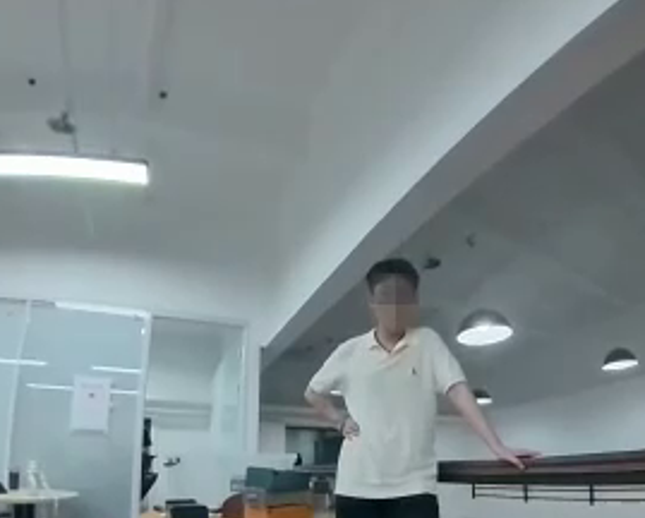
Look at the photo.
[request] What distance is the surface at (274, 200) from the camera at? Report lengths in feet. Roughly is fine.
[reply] 16
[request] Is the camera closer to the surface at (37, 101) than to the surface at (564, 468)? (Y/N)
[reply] N
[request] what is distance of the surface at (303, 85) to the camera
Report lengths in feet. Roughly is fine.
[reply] 12
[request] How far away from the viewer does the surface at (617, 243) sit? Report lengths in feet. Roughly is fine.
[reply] 14
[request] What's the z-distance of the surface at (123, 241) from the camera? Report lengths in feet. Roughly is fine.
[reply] 14
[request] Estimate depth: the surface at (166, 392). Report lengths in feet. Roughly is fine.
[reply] 13
